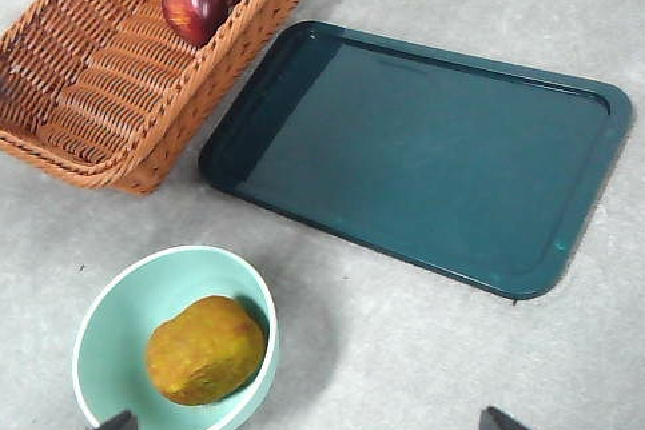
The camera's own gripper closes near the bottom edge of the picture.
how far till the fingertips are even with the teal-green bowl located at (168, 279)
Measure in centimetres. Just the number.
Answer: 24.9
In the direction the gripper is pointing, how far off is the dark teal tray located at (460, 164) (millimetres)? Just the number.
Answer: 297
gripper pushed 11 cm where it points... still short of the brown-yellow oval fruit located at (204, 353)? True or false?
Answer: true
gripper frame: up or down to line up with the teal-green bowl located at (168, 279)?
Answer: down
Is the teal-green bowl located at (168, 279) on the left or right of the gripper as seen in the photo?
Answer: left
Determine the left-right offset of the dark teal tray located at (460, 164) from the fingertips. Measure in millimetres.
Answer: right: 100
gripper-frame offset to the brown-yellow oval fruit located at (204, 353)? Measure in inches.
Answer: left: 2.3; down: 3.4; forward: 7.8
